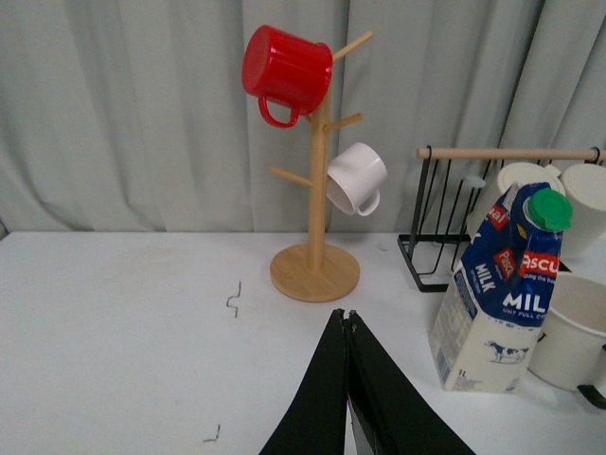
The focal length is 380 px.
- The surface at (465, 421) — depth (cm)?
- about 35.1 cm
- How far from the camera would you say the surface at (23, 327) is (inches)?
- about 17.7 in
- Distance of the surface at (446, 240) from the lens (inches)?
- about 24.4 in
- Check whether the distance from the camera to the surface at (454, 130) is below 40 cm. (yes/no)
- no
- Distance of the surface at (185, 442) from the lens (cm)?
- about 33.1 cm
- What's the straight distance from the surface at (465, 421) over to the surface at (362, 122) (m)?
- about 0.374 m
